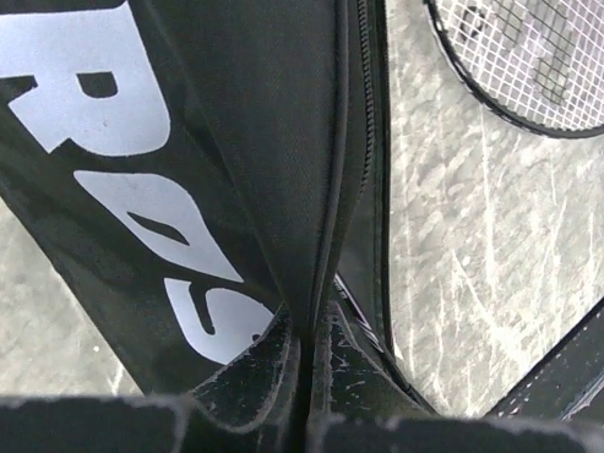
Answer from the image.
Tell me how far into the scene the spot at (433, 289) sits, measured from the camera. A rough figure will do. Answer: 389 mm
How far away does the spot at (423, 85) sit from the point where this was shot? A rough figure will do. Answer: 363 mm
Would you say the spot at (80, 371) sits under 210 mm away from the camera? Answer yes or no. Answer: no
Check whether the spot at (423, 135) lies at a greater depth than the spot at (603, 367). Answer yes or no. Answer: no
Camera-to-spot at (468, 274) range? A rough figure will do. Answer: 403 mm
